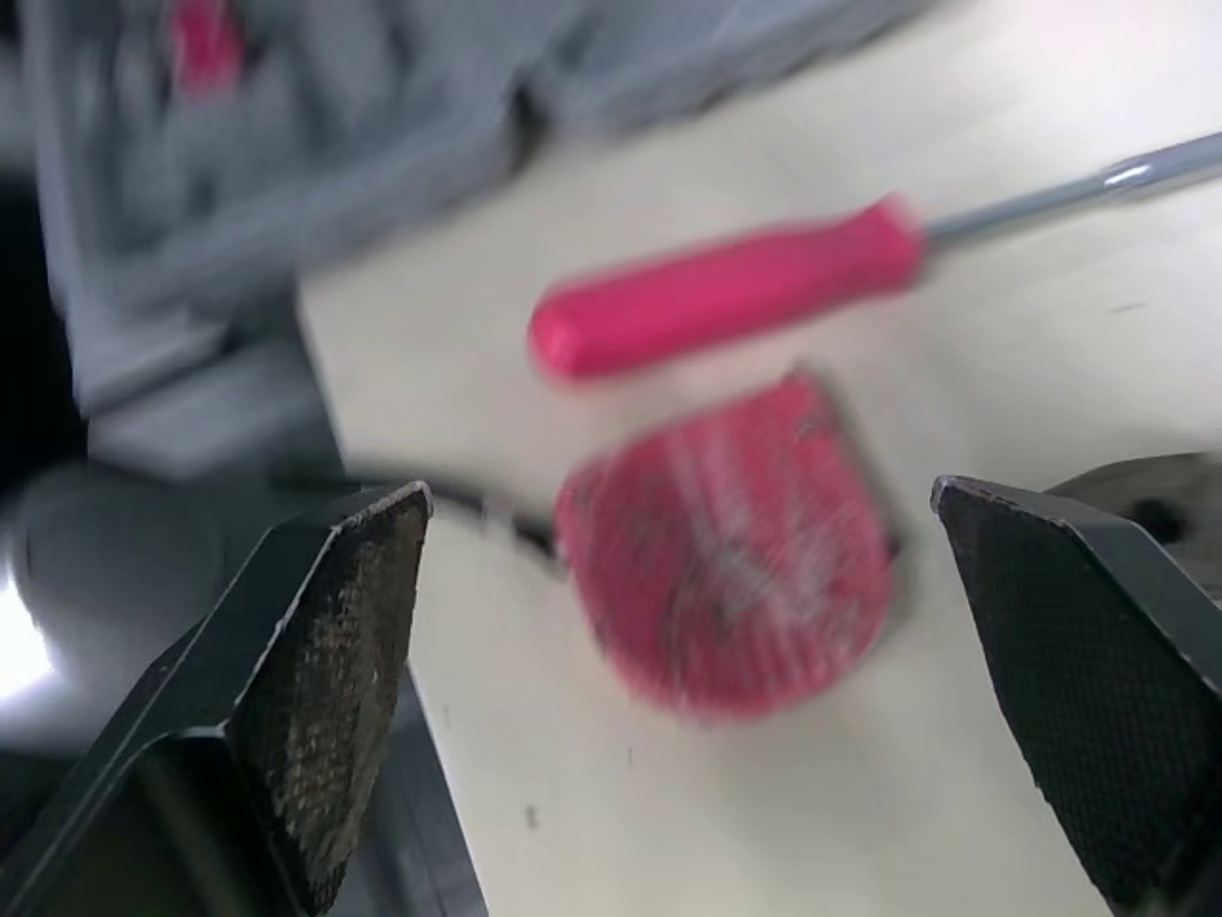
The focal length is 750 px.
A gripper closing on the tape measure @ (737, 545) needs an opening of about 5.5 cm.
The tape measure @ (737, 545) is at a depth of 13.1 cm.
